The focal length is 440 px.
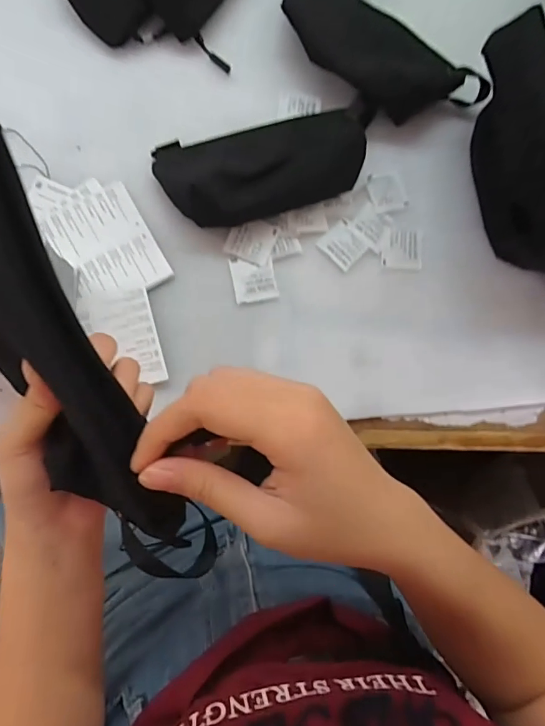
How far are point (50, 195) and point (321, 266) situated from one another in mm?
255

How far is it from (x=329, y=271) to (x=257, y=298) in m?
0.07

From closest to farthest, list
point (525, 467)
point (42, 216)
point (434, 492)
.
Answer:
point (42, 216) → point (525, 467) → point (434, 492)

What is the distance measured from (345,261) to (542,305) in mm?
197

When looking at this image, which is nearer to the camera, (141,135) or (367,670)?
(367,670)

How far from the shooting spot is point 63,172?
40.9cm

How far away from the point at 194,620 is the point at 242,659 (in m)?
0.06

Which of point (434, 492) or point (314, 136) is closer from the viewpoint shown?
point (314, 136)

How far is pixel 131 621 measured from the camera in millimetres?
367

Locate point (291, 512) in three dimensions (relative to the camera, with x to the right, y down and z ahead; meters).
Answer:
(0.008, 0.062, 0.185)

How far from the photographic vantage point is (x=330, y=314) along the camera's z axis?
420 mm

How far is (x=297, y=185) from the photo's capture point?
1.322ft

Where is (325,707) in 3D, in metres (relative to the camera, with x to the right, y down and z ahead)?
(0.028, 0.186, 0.240)

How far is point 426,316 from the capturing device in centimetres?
43.8

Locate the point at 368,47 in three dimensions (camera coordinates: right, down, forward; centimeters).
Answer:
(9.0, -29.5, 41.5)

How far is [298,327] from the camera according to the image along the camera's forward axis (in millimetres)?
413

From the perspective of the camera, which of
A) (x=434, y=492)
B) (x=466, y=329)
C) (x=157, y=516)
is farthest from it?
(x=434, y=492)

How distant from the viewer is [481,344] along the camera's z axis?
1.427 feet

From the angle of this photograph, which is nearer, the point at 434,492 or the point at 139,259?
the point at 139,259

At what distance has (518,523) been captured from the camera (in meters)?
0.56

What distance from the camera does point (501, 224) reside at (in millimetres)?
428

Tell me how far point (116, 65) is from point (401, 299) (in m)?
0.36

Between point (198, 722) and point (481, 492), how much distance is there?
49.9 cm
